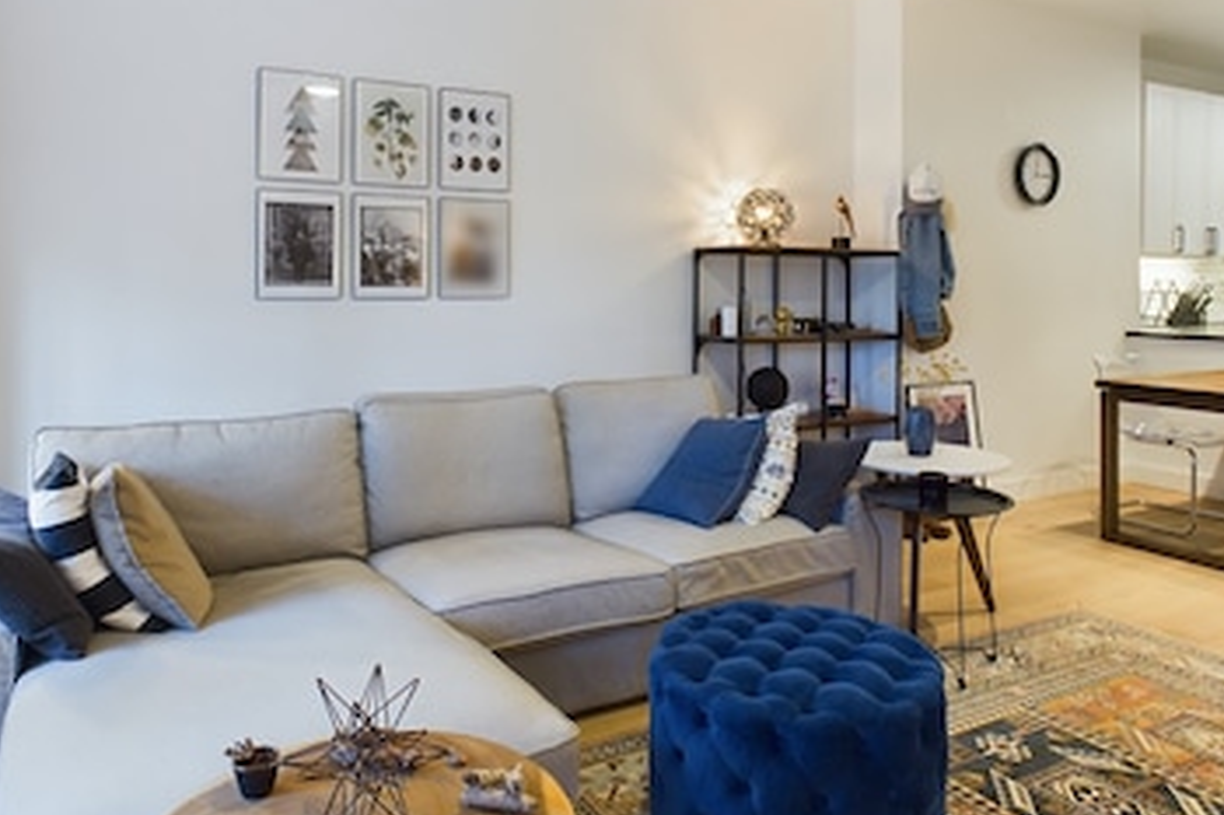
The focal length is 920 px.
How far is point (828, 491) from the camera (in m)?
3.244
